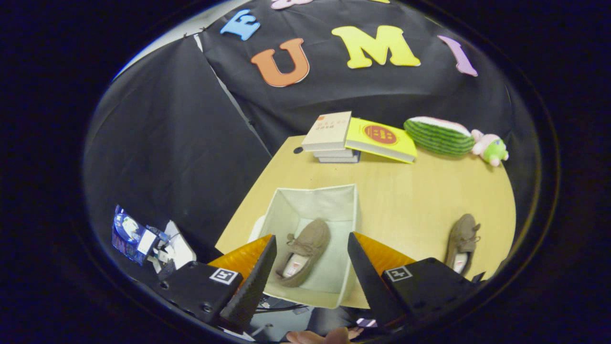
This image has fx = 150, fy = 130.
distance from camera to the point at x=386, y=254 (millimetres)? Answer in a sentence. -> From the lens, the point at x=386, y=254 is about 94 millimetres away.
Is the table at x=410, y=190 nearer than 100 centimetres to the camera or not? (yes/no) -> Yes
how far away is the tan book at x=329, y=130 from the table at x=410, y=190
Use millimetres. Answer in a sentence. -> Between the table at x=410, y=190 and the tan book at x=329, y=130, the distance is 410 millimetres.
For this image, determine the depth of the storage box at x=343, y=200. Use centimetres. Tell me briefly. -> The depth of the storage box at x=343, y=200 is 33.6 centimetres.
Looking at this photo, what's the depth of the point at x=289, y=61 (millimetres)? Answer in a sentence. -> The distance from the camera to the point at x=289, y=61 is 570 millimetres.
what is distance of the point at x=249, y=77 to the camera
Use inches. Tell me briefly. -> The depth of the point at x=249, y=77 is 26.8 inches.
